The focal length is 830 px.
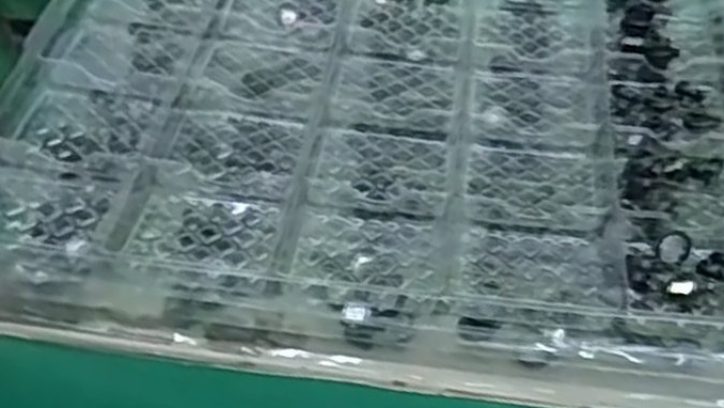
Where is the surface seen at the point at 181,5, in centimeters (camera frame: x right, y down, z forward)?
(-10.2, -11.2, 49.7)

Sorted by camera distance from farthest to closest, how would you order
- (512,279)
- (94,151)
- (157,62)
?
(157,62), (94,151), (512,279)

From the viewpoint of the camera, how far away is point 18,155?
1.291 ft

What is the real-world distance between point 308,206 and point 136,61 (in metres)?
0.146

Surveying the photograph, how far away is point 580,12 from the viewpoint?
49.5 cm

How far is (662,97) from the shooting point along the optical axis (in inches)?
16.98

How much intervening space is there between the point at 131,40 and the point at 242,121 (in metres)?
0.093

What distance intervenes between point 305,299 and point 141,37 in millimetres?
200

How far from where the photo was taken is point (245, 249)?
36.5cm

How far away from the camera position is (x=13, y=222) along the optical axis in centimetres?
36.8

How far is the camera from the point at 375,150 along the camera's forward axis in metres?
0.414

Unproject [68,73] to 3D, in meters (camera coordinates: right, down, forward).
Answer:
(-0.149, -0.066, 0.446)

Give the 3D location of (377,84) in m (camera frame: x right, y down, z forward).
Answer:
(0.009, -0.062, 0.450)

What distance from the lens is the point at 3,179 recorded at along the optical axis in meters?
0.384

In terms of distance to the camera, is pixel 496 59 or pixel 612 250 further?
pixel 496 59

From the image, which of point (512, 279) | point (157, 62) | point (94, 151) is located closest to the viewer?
point (512, 279)

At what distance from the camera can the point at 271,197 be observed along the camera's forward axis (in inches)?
15.33

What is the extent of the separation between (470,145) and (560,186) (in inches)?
1.98

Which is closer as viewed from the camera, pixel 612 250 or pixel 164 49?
pixel 612 250

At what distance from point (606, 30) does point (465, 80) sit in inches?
3.61

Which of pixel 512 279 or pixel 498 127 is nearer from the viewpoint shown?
pixel 512 279

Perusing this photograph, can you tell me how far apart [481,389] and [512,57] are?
20.3 centimetres

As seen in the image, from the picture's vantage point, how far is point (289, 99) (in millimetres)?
442
